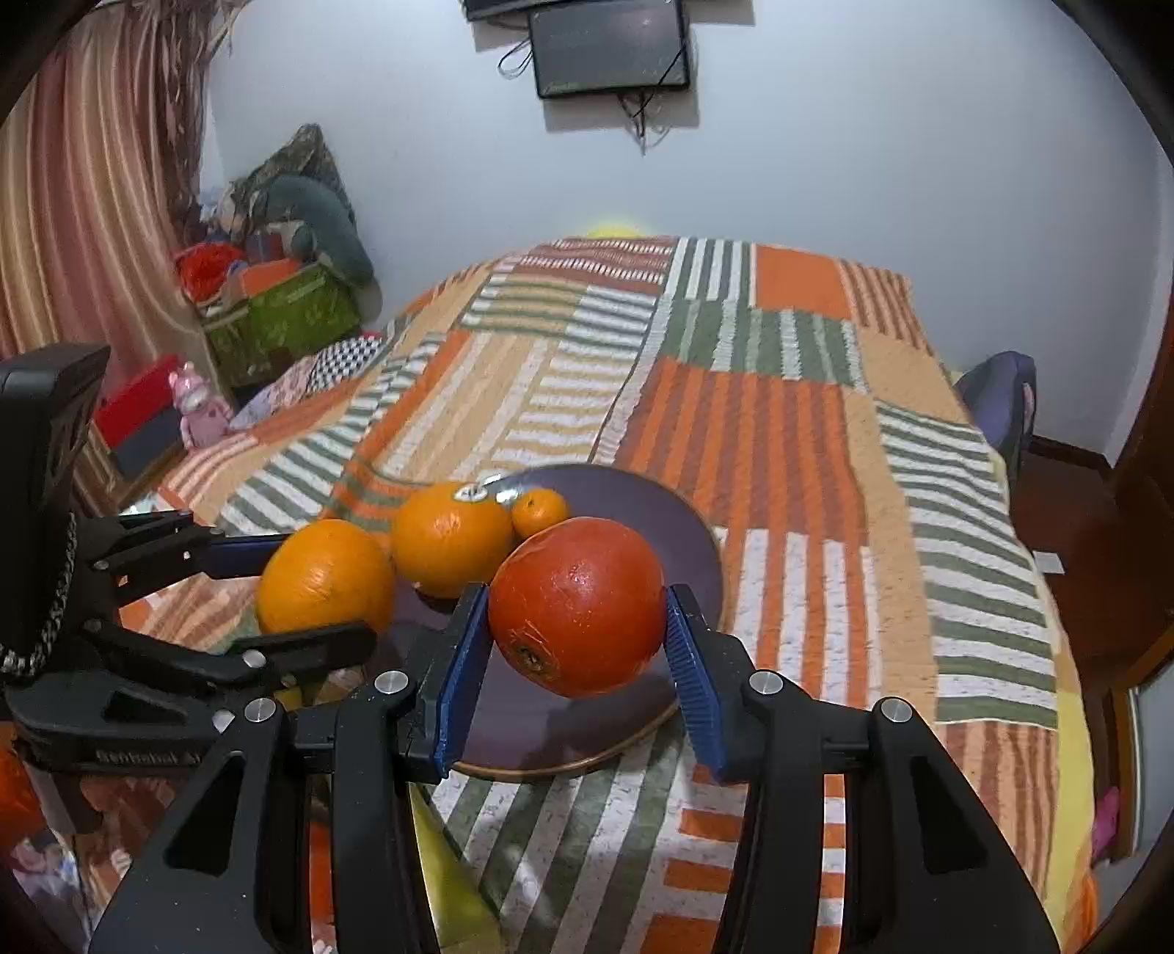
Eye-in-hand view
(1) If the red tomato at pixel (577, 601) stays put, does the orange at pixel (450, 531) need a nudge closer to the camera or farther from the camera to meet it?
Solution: closer
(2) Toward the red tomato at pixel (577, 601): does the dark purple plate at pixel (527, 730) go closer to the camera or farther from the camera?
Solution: closer
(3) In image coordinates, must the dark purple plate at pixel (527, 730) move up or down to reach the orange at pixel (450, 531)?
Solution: up
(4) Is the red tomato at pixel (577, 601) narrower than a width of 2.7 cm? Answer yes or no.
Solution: no
